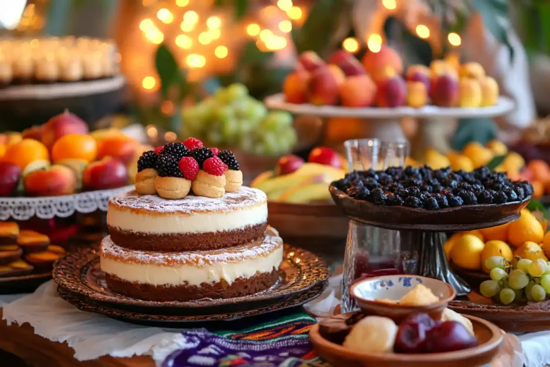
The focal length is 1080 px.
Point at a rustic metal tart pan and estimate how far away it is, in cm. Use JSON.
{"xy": [96, 288], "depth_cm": 136.2}
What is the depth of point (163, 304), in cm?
128.2
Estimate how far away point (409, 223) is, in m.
1.328
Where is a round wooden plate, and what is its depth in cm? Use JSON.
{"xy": [428, 216], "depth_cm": 131.8}
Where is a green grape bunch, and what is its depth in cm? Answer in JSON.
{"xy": [239, 123], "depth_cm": 230.4}
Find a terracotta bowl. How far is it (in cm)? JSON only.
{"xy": [396, 294], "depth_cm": 122.2}
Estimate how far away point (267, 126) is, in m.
2.297
